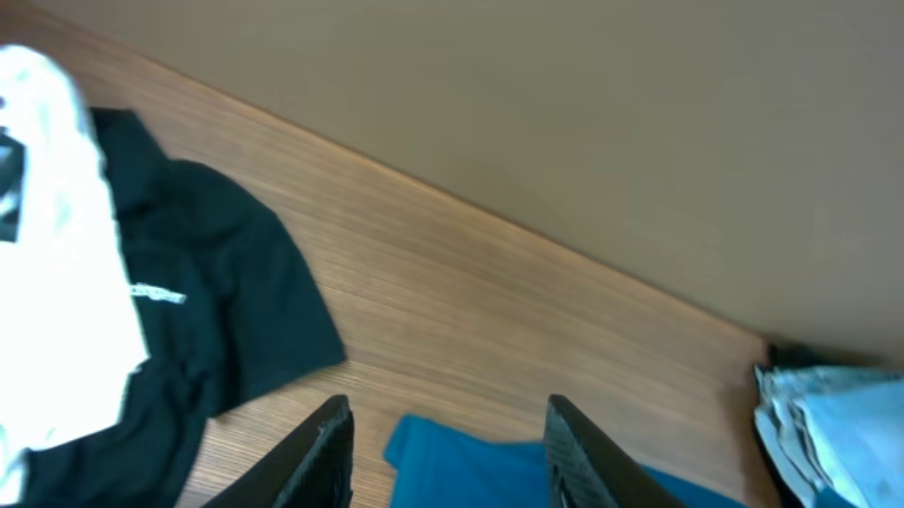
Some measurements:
In normalised coordinates running from -1 at the right edge to +1 at the left edge, is the black garment located at (246, 336)'s horizontal coordinate negative or positive? positive
To turn away from the black garment located at (246, 336), should the wrist camera pan left or right? right
